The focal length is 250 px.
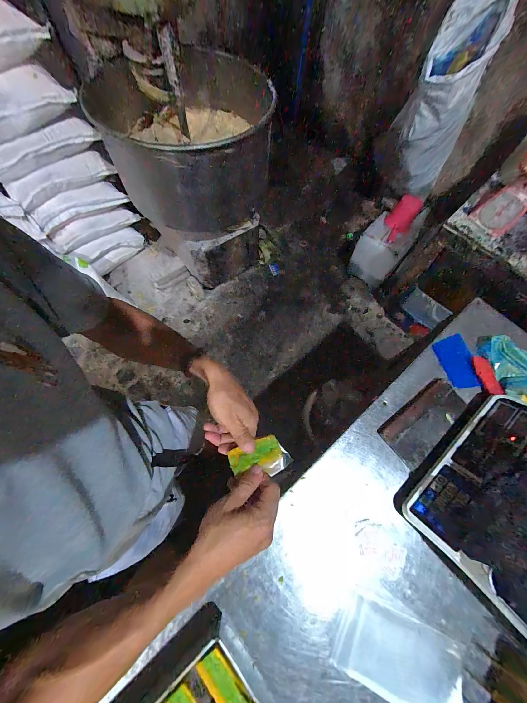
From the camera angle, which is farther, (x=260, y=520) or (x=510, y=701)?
(x=510, y=701)

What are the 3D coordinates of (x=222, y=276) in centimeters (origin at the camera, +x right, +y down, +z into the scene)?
(-23.8, -43.7, 142.9)

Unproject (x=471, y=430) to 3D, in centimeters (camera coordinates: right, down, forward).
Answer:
(41.4, 15.8, 49.0)

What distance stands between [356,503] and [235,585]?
0.864 feet

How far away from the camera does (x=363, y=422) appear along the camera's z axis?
1.736 ft

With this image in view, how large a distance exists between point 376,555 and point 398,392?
1.041 ft

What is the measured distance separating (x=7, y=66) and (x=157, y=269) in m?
0.888

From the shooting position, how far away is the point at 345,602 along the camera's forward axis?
42.9 cm

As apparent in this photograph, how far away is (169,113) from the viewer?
1.040 metres

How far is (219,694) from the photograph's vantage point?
338 mm

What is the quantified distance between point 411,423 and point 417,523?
0.183 meters

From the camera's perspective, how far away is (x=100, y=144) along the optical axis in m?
1.005

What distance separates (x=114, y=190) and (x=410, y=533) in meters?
1.661

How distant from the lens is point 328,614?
422mm

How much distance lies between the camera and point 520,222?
2.762ft

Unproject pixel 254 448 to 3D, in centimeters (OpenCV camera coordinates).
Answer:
(-1.2, 13.5, 34.4)

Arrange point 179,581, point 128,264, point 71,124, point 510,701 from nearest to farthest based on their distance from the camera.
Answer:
1. point 179,581
2. point 510,701
3. point 71,124
4. point 128,264

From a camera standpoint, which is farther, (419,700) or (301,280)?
(301,280)

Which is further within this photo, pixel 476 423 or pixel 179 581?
pixel 476 423

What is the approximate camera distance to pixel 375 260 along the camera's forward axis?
1.527m

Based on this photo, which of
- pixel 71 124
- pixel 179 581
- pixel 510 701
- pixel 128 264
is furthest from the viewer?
pixel 128 264

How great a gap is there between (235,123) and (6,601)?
1.579 m

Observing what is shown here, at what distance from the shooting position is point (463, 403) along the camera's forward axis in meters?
0.546
